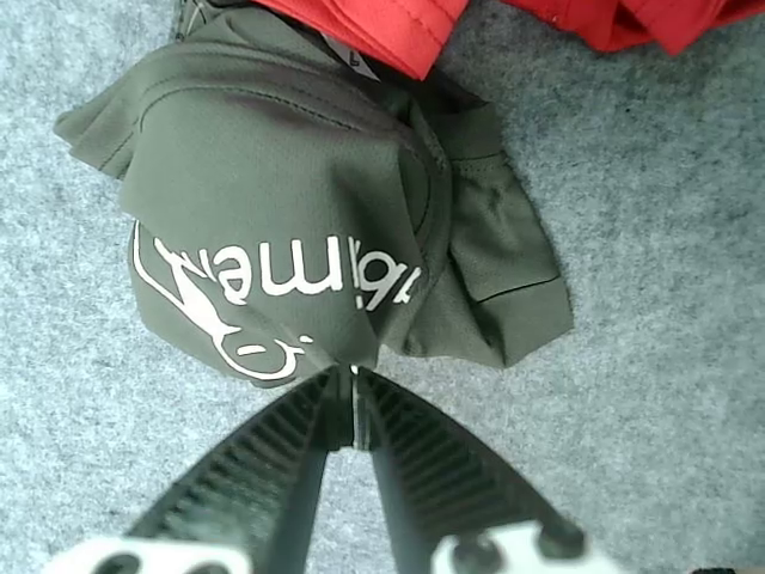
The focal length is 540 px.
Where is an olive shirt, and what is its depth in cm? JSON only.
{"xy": [286, 239], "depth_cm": 12.8}
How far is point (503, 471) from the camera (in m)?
0.093
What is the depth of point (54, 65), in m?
0.212
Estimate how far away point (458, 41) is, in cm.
19.2
